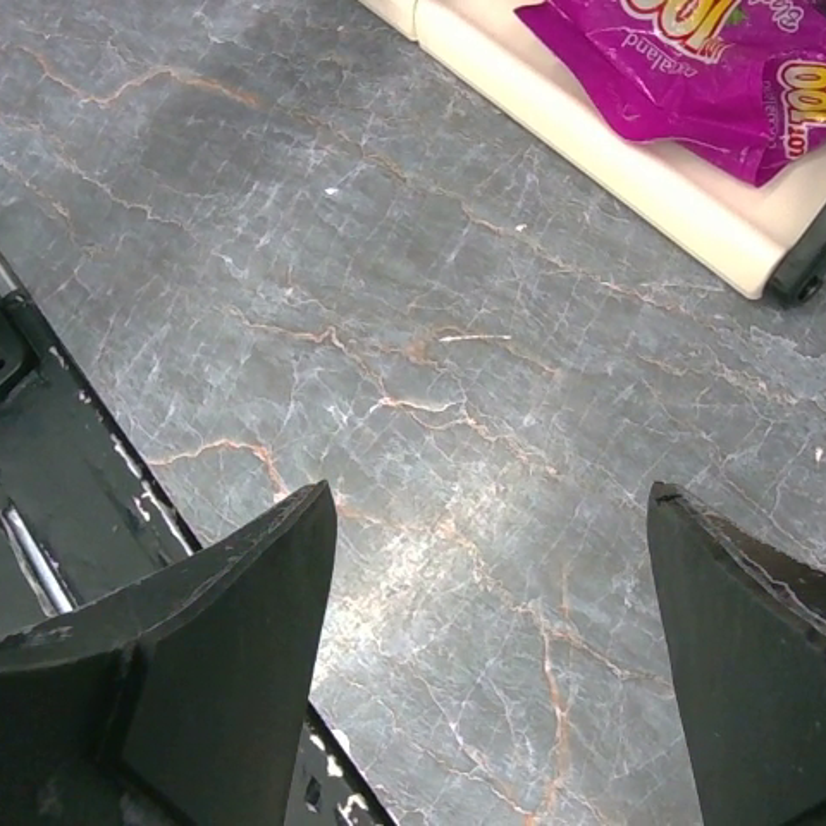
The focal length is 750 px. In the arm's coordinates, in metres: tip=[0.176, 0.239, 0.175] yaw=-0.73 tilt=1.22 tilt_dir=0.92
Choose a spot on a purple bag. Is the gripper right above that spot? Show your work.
Purple bag: pixel (740, 78)
Spot straight below the gripper: (578, 582)
Error right in the picture ≈ 0.076 m
Error up in the picture ≈ 0.181 m
Picture right, in the arm's axes = (cos(yaw), sin(yaw)) = (cos(-0.73), sin(-0.73)) = (0.745, -0.667)
Picture up, in the arm's axes = (-sin(yaw), cos(yaw)) = (0.667, 0.745)
Move = error right × picture right + error up × picture up = 0.076 × (0.745, -0.667) + 0.181 × (0.667, 0.745) = (0.177, 0.084) m
Goal = tip + move = (0.176, 0.239) + (0.177, 0.084) = (0.353, 0.323) m
Distance to move = √(0.177² + 0.084²) = 0.196 m
Lined up (within 0.02 m)? 0.196 ≥ 0.02, so no
